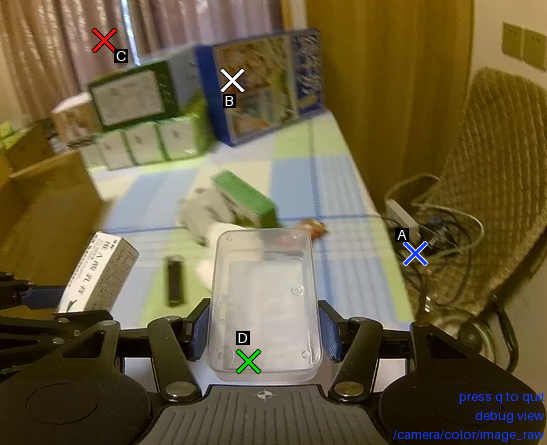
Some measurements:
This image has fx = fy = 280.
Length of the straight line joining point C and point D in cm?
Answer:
From point C to point D it is 182.1 cm.
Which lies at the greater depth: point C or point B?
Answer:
Out of point C and point B, the one further from the camera is point C.
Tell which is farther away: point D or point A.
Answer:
Of point D and point A, the one with the larger depth is point A.
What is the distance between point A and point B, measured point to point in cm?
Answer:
The estimated distance from point B to point A is 65.2 cm.
